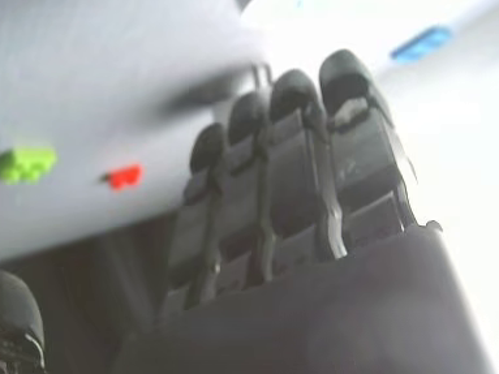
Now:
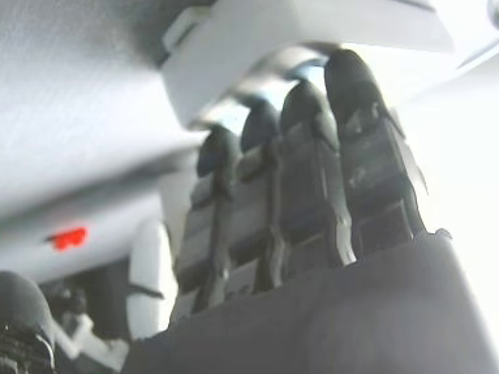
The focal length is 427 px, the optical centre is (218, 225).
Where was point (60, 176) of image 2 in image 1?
[116, 96]
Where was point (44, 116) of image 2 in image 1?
[100, 14]
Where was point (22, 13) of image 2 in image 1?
out of view
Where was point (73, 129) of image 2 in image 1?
[128, 34]
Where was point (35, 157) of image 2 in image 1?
[92, 67]
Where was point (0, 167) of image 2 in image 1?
[58, 79]
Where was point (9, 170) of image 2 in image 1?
[67, 82]
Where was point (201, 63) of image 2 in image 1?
out of view
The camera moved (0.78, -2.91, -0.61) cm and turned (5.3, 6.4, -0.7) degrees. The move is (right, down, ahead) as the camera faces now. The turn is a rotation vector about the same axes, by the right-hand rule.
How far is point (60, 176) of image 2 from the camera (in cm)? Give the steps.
In image 1: (116, 96)
Lens distortion: small
Without the rotation = (116, 96) rotated by (-5.3, -6.4, 0.7) degrees = (68, 133)
Disparity in y = 133 - 176 = -43 px
Pixels from centre = 133 - 225 = -92 px
Depth = (focal length * move down - pixels from centre * move ahead) / disparity = (427 * (-2.91) - (-92) * (-0.61)) / (-43) = (-1242.57 - 56.12) / (-43) = -1298.69 / (-43) = 30.2 cm
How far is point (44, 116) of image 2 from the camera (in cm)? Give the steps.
In image 1: (100, 14)
Lens distortion: small
Without the rotation = (100, 14) rotated by (-5.3, -6.4, 0.7) degrees = (55, 53)
Disparity in y = 53 - 116 = -63 px
Pixels from centre = 53 - 225 = -172 px
Depth = (focal length * move down - pixels from centre * move ahead) / disparity = (427 * (-2.91) - (-172) * (-0.61)) / (-63) = (-1242.57 - 104.92) / (-63) = -1347.49 / (-63) = 21.4 cm
